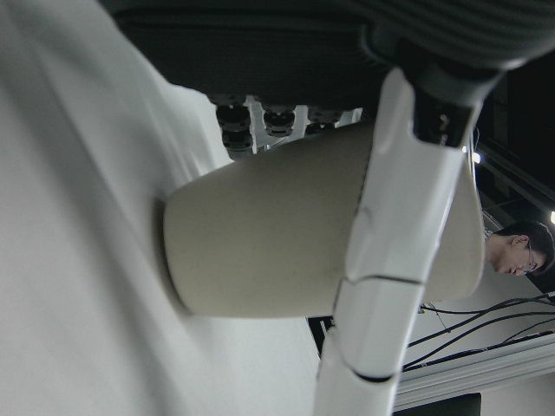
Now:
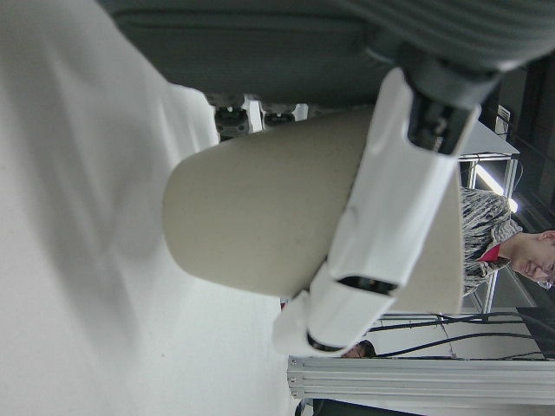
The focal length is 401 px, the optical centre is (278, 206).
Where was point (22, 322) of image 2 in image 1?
out of view
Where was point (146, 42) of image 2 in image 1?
on the gripper
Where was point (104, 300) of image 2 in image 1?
out of view
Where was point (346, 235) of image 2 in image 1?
moved
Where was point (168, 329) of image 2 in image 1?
out of view
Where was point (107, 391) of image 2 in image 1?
out of view
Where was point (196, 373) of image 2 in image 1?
out of view
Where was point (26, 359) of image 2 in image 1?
out of view
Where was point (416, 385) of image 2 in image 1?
[449, 384]
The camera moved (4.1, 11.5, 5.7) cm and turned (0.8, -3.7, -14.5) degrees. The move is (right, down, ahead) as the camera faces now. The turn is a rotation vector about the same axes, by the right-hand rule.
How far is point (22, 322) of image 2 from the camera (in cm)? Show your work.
Match in image 1: out of view, so can't triangulate
Estimated depth ≈ 11.4 cm
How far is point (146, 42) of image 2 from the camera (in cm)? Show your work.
Match in image 1: it moves with the camera, so can't triangulate
Estimated depth ≈ 7.9 cm
